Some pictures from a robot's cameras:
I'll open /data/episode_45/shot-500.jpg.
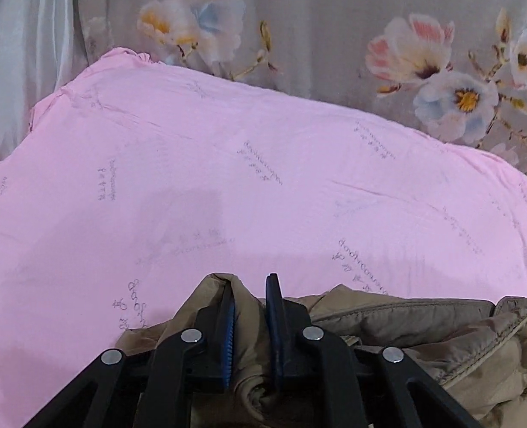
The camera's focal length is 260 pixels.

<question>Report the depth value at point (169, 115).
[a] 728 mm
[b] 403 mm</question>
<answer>[b] 403 mm</answer>
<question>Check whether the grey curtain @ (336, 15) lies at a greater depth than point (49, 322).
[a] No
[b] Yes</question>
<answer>[b] Yes</answer>
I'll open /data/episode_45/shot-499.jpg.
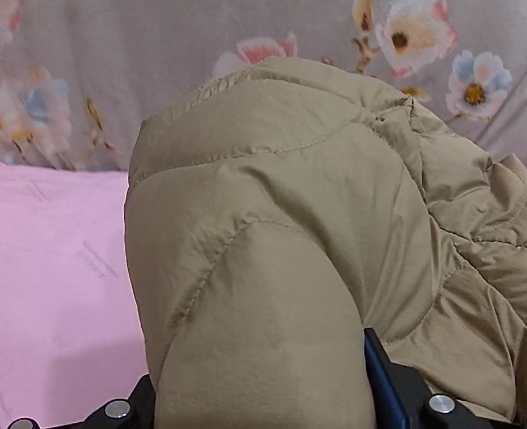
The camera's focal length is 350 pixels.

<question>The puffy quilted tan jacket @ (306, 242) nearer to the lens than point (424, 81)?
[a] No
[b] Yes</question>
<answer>[b] Yes</answer>
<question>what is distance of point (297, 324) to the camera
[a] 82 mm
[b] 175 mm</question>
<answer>[a] 82 mm</answer>
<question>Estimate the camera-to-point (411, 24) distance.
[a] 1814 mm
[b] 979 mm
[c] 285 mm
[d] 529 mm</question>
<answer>[d] 529 mm</answer>
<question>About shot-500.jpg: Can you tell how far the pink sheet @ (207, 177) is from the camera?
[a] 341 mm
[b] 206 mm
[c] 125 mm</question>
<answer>[a] 341 mm</answer>
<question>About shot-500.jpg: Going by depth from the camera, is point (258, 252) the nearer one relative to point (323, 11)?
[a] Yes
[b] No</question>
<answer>[a] Yes</answer>
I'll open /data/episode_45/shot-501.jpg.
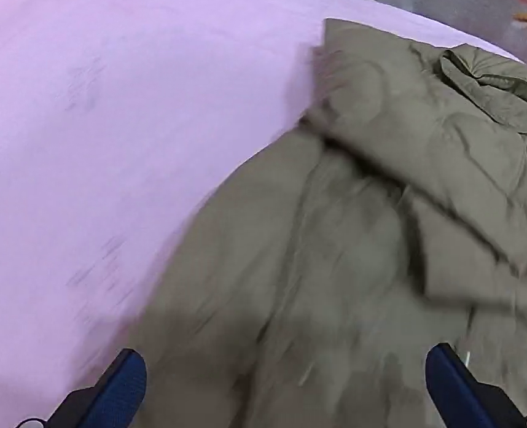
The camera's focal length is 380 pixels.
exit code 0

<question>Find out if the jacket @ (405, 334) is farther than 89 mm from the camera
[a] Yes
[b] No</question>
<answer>[a] Yes</answer>
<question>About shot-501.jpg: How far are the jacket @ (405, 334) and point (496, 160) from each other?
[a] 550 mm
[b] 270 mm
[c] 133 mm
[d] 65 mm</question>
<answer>[c] 133 mm</answer>
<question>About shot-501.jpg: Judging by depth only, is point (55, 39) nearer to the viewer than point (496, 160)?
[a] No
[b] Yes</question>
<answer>[a] No</answer>
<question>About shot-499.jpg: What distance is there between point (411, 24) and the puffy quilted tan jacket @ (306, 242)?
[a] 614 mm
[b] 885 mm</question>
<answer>[a] 614 mm</answer>
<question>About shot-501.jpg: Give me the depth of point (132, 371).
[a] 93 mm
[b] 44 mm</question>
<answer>[a] 93 mm</answer>
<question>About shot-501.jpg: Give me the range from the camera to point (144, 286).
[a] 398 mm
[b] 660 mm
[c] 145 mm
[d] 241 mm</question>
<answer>[c] 145 mm</answer>
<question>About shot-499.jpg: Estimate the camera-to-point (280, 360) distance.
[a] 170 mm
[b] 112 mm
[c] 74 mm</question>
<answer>[c] 74 mm</answer>
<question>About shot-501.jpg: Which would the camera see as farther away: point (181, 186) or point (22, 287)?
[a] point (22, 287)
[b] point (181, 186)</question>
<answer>[b] point (181, 186)</answer>
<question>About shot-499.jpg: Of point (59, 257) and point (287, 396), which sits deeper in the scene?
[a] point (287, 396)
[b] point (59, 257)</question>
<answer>[b] point (59, 257)</answer>
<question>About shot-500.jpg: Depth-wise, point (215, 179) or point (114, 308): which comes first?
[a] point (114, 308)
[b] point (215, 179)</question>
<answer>[a] point (114, 308)</answer>
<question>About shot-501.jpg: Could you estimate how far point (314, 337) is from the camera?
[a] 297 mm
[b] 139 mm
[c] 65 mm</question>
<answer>[b] 139 mm</answer>
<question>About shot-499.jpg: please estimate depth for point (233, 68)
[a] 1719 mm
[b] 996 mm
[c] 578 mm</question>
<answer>[c] 578 mm</answer>
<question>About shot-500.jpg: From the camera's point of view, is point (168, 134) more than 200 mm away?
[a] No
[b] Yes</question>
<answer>[b] Yes</answer>
